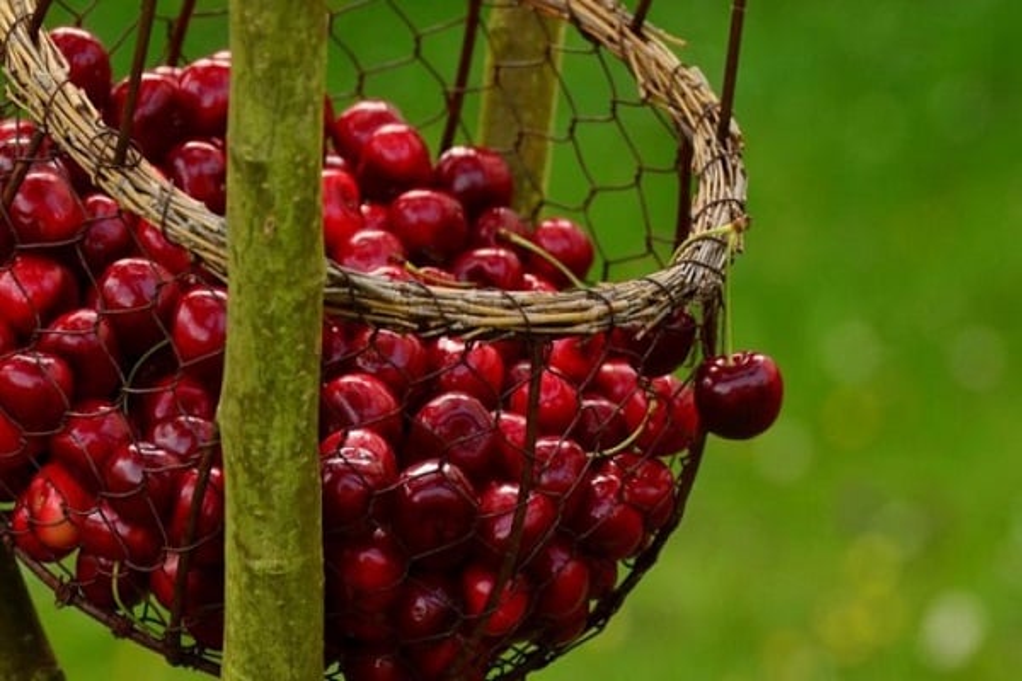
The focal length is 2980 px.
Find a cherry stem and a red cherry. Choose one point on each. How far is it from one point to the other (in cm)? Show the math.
Cherry stem: at (728, 297), depth: about 68.5 cm
Red cherry: at (435, 513), depth: about 67.0 cm
Gap in the image plane: about 8.3 cm
Depth gap = 68.5 - 67.0 = 1.5 cm
Straight-line distance = sqrt(gap in the image plane^2 + depth gap^2) = sqrt(8.3^2 + 1.5^2) = 8.4 cm
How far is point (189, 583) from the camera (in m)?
0.68
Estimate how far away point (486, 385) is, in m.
0.70
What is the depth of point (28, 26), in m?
0.71
